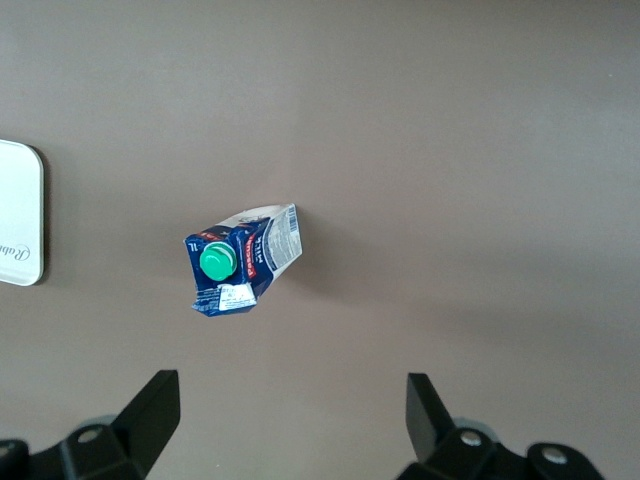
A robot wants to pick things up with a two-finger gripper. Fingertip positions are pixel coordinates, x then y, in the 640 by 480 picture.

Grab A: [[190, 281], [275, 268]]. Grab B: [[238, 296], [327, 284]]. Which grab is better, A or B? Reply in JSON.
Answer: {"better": "A", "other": "finger_hits_object"}

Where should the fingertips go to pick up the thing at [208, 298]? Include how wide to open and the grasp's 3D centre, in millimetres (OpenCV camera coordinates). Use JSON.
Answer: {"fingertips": [[236, 219], [270, 305]], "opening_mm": 88, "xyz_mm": [-65, 20, 365]}

